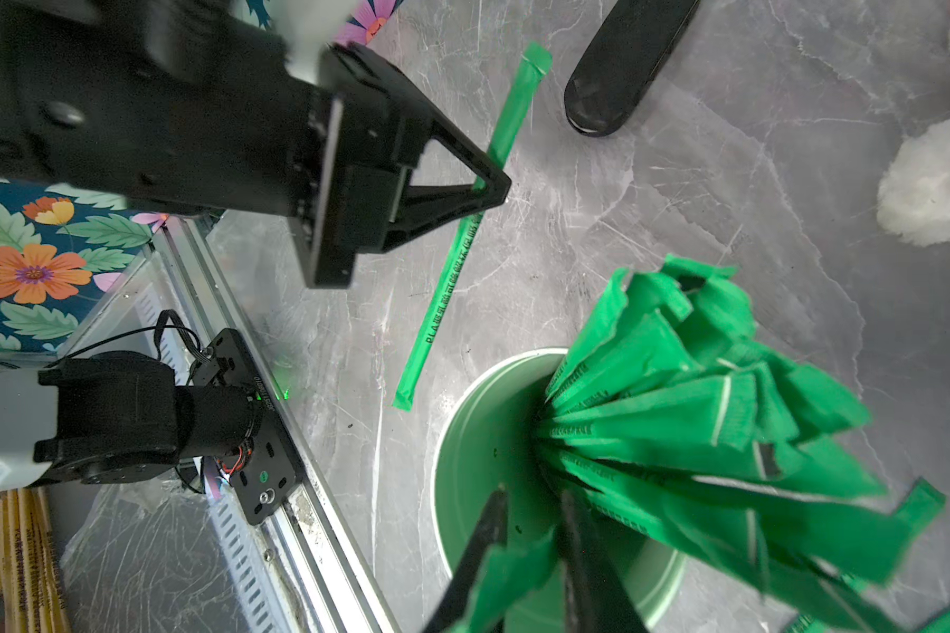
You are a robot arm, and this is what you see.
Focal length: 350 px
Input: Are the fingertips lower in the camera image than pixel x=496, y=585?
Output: No.
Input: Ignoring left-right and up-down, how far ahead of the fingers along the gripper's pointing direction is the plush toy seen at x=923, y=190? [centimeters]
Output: 15.7 centimeters.
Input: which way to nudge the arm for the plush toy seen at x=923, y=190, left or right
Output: Right, as far as I can tell.
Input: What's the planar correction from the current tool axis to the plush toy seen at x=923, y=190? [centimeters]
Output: Go 23.6 centimeters right and 5.2 centimeters up.
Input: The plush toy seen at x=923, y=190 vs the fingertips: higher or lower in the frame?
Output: In the frame, the plush toy seen at x=923, y=190 appears higher than the fingertips.
